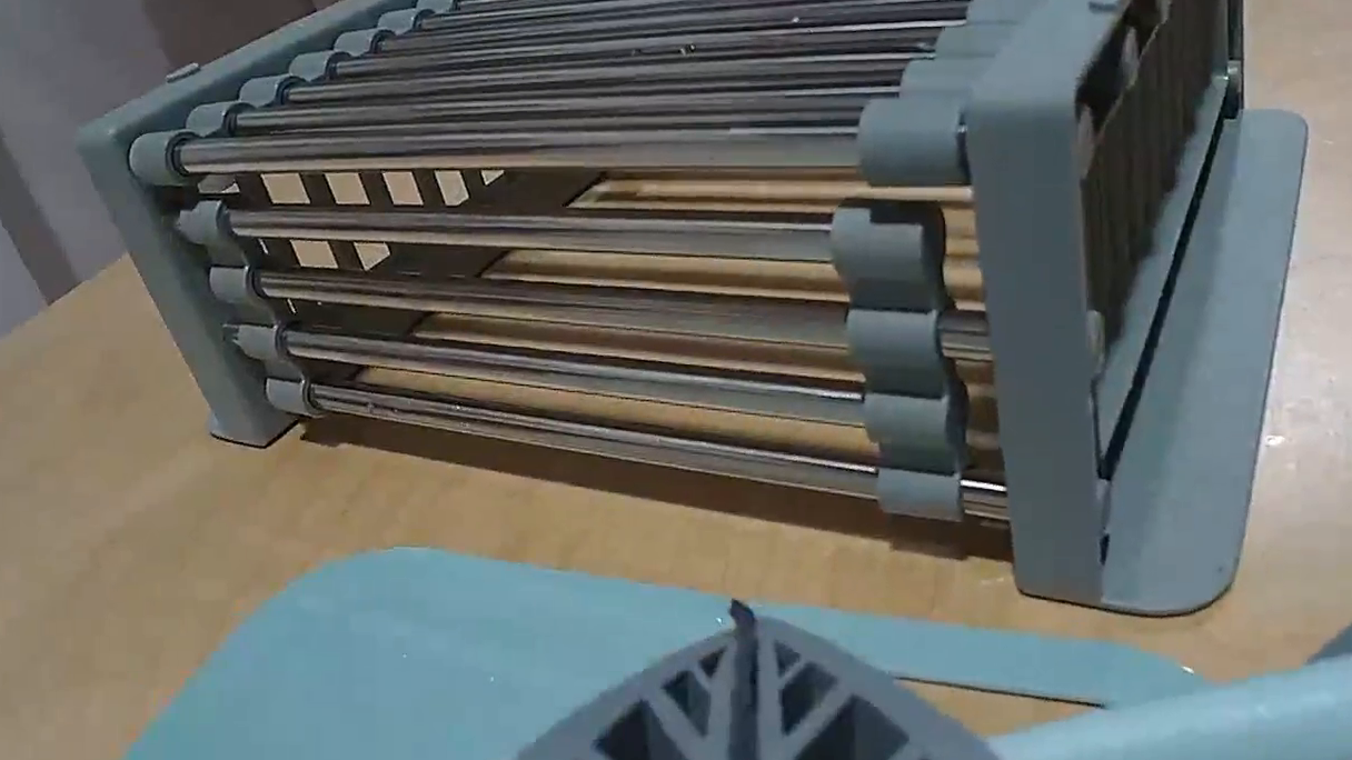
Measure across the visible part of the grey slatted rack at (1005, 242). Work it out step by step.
Actual size ≈ 28.6 cm
Edges: (180, 346), (1293, 201)
Apparent size = √((1293 − 180)² + (346 − 201)²) = 1122 px
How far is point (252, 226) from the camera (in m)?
0.229
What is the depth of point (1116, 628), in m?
0.172
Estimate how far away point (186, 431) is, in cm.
29.3
